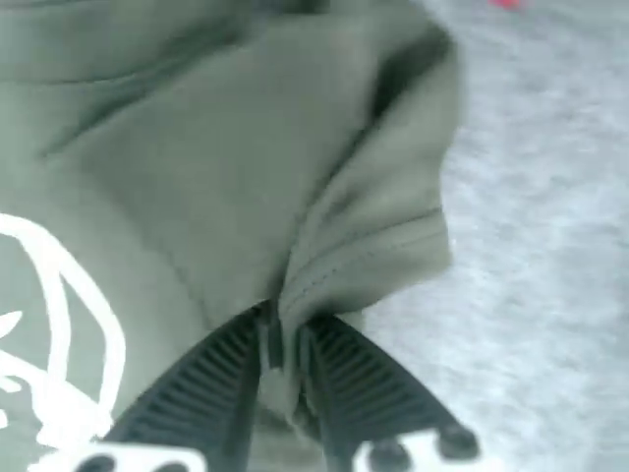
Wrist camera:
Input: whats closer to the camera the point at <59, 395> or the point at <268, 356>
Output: The point at <268, 356>
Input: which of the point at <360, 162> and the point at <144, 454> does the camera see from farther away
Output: The point at <360, 162>
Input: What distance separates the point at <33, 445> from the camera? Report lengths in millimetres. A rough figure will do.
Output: ~158 mm
